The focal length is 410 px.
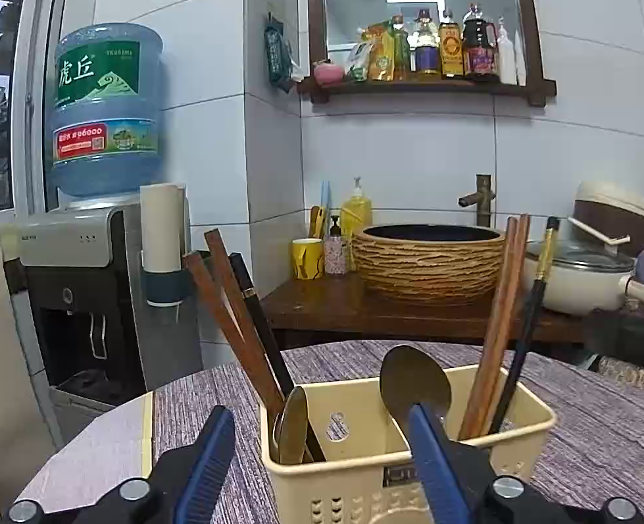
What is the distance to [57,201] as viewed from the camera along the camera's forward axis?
2.893 feet

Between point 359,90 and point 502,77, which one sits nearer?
point 502,77

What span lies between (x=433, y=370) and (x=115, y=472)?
0.324m

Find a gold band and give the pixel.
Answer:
(544,262)

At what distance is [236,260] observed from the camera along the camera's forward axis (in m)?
0.203

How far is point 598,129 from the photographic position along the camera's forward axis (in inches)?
38.86

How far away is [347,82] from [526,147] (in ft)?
1.826

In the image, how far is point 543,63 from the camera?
3.267 feet

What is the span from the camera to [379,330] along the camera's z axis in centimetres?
79.2

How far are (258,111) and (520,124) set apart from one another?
0.752 m

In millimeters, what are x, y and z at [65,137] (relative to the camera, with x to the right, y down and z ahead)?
(-524, -273, 684)

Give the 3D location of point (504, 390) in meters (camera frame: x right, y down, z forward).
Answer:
(0.104, 0.070, 0.202)

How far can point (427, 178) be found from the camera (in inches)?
45.63

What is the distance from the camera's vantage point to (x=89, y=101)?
2.203ft

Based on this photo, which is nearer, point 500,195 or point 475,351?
point 475,351

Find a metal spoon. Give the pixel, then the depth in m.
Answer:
[294, 425], 0.174 m

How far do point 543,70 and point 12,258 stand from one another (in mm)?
1518

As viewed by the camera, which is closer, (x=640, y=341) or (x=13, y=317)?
(x=640, y=341)

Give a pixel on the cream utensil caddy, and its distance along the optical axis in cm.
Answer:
[379,497], 15.3 cm

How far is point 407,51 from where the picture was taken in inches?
40.65
